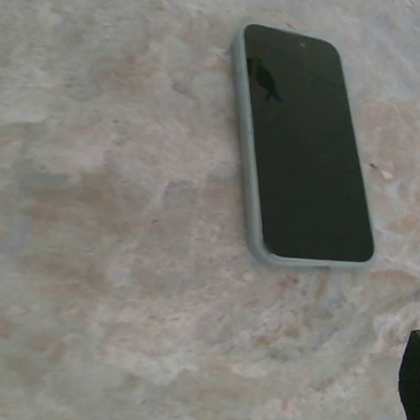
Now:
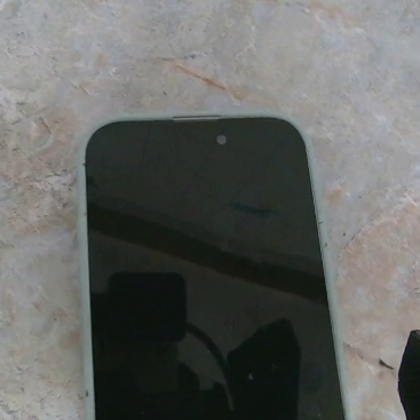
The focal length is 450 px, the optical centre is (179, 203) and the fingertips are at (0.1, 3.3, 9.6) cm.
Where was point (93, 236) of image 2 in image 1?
[248, 72]
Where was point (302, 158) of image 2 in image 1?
[338, 65]
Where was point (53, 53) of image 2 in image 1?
out of view
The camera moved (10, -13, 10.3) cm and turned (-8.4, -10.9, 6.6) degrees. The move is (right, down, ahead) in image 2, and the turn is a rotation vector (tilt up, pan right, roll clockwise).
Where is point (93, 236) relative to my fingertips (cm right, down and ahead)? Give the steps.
Match in image 1: (248, 72)
Lens distortion: small
Corrected for the turn = (248, 72) rotated by (8.4, 10.9, -6.6) degrees = (325, -25)
Shift in y = -25 − 236 = -261 px
Pixels from centre = -25 − 203 = -228 px
Depth = (focal length × move down − pixels from centre × move ahead) / shift = (450 × (-13) − (-228) × 10.3) / (-261) = (-5850 − (-2348.4)) / (-261) = -3501.6 / (-261) = 13.4 cm
Right of the camera = (x − centre x) × depth / focal length = (93 − 179) × 13.4 / 450 = -2.6 cm
Down from the camera = (y − centre y) × depth / focal length = (236 − 203) × 13.4 / 450 = 1.0 cm
From the fingertips = (right, down, depth) − fingertips = (-2.6, 1.0, 13.4) − (0.1, 3.3, 9.6) = (-2.7, -2.3, 3.8) cm
Between the fingers? no
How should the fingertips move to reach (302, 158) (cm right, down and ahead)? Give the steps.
Match in image 1: (338, 65)
Lens distortion: small
Corrected for the turn = (338, 65) rotated by (8.4, 10.9, -6.6) degrees = (433, -54)
Shift in y = -54 − 158 = -212 px
Pixels from centre = -54 − 203 = -257 px
Depth = (focal length × move down − pixels from centre × move ahead) / shift = (450 × (-13) − (-257) × 10.3) / (-212) = (-5850 − (-2647.1)) / (-212) = -3202.9 / (-212) = 15.1 cm
Right of the camera = (x − centre x) × depth / focal length = (302 − 179) × 15.1 / 450 = 4.1 cm
Down from the camera = (y − centre y) × depth / focal length = (158 − 203) × 15.1 / 450 = -1.5 cm
From the fingertips = (right, down, depth) − fingertips = (4.1, -1.5, 15.1) − (0.1, 3.3, 9.6) = (4.0, -4.8, 5.5) cm
Between the fingers? no
